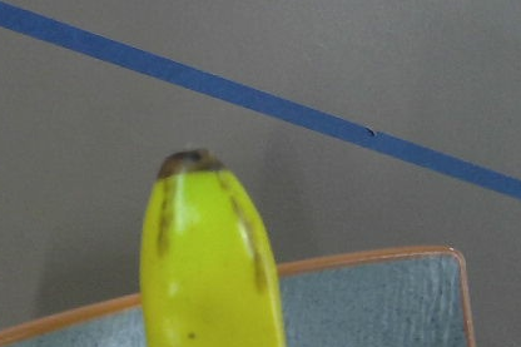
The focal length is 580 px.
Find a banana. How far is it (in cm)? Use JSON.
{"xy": [209, 272], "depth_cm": 13.3}
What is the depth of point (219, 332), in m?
0.130
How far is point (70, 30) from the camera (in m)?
0.246
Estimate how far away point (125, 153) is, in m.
0.249
